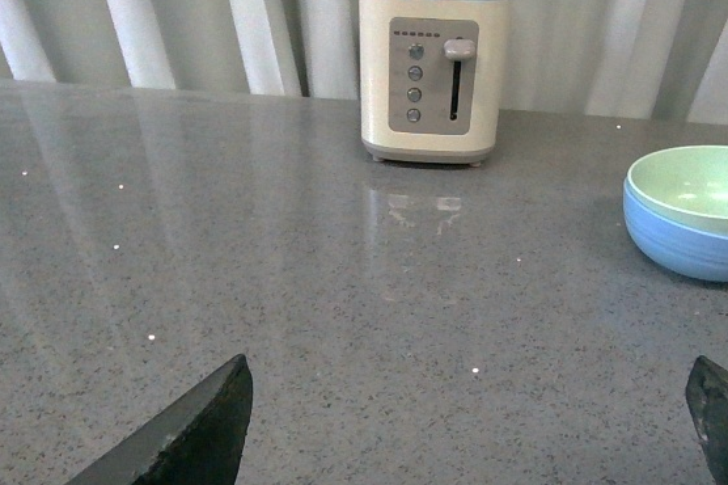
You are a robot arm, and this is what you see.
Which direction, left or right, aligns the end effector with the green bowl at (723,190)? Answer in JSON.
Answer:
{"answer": "right"}
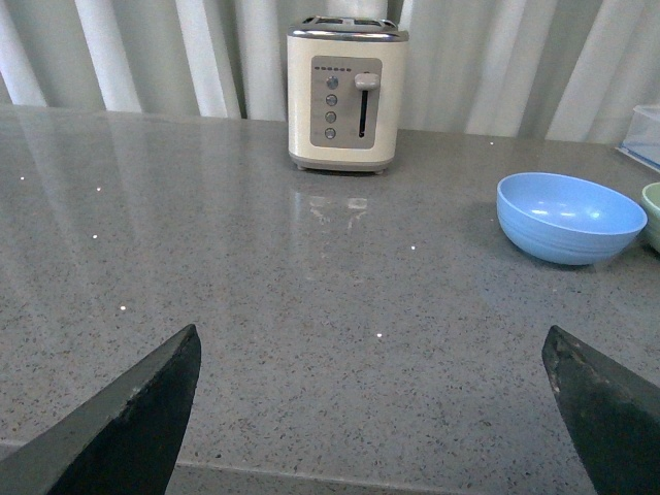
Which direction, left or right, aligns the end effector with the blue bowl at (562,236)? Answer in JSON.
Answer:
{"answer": "right"}
